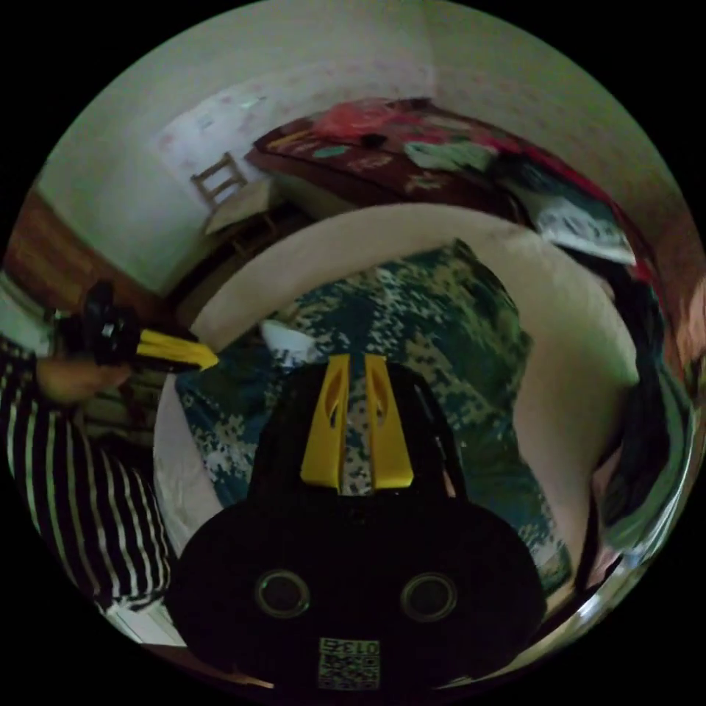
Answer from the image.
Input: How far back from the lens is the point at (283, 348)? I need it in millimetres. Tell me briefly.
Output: 287 mm from the camera.
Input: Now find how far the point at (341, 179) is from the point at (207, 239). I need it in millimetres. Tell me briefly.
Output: Around 1449 mm, point to point.
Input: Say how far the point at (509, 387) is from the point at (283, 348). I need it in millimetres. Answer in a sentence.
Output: I'd say 323 mm.
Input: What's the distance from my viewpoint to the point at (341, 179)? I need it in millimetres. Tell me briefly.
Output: Somewhere near 629 mm.
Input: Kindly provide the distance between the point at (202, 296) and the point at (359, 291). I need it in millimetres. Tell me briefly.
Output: Best guess: 1812 mm.
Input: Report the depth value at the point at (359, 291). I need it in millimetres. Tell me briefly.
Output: Maybe 309 mm.
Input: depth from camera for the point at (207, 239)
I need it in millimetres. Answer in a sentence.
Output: It's about 1327 mm away.
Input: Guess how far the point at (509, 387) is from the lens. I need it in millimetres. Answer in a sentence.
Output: The point at (509, 387) sits about 231 mm away.
